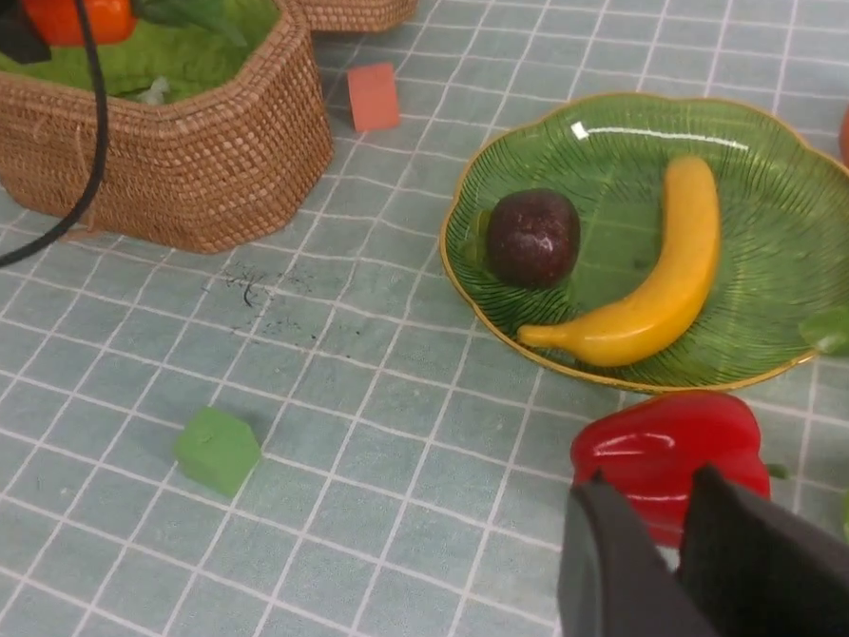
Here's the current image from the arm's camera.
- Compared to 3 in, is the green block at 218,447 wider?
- No
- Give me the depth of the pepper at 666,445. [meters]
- That's 0.414 m.
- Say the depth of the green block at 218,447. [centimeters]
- Approximately 49.8 cm.
